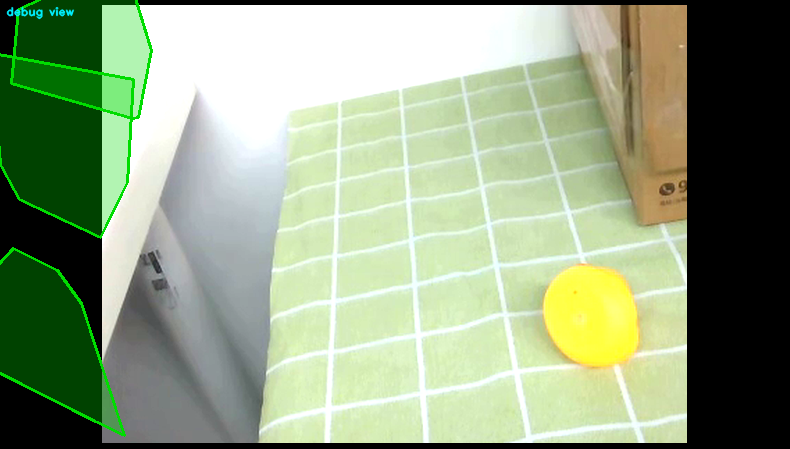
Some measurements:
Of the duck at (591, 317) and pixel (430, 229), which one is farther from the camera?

pixel (430, 229)

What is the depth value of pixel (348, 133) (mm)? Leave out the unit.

665

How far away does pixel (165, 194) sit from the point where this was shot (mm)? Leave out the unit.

770

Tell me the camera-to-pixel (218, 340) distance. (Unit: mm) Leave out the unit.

758

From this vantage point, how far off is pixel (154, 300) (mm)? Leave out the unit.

704

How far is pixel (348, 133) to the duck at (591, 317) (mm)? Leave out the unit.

314

